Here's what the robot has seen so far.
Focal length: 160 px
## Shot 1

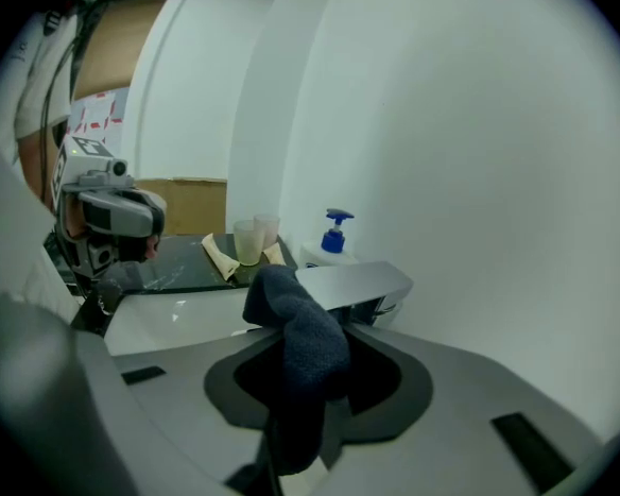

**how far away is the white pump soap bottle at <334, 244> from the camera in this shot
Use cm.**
21 cm

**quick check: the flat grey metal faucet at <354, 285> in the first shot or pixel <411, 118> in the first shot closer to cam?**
The flat grey metal faucet at <354, 285> in the first shot

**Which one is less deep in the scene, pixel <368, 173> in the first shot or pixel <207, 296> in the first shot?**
Pixel <368, 173> in the first shot

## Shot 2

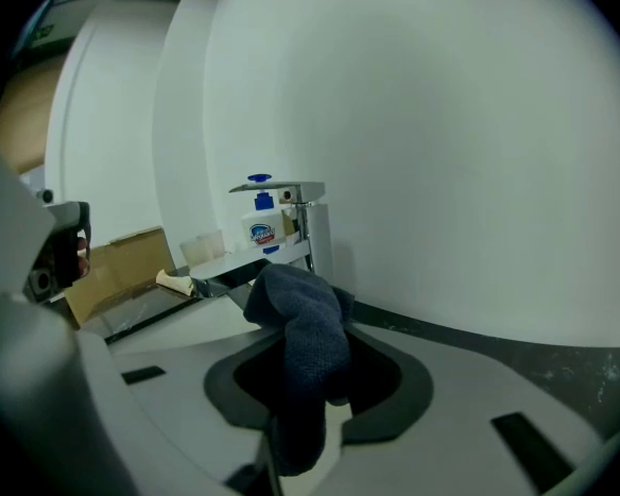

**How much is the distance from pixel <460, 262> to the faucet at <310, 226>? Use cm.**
18 cm

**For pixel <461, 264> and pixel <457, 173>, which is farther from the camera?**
Pixel <461, 264>

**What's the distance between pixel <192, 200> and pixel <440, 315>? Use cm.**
76 cm

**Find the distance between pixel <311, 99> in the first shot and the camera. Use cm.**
37 cm

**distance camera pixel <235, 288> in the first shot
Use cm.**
33 cm

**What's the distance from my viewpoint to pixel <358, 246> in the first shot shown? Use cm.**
25 cm

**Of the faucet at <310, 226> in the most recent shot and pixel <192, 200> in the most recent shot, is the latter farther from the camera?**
Yes

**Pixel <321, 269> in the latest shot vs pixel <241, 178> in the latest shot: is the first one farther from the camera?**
No

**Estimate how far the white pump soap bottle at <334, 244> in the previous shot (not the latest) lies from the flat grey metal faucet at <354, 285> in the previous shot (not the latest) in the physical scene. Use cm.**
10 cm

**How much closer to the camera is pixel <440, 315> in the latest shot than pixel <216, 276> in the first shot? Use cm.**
17 cm

